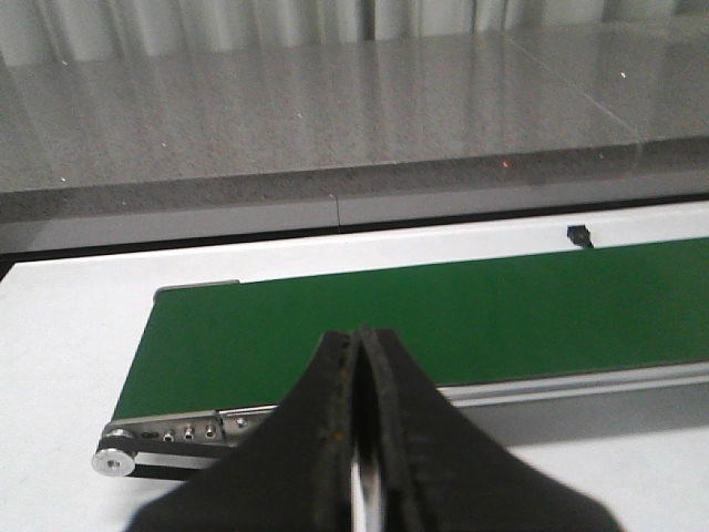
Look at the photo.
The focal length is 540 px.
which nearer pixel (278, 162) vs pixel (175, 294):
pixel (175, 294)
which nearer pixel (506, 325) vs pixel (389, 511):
pixel (389, 511)
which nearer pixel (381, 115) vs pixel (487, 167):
pixel (487, 167)
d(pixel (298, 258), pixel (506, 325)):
0.30 m
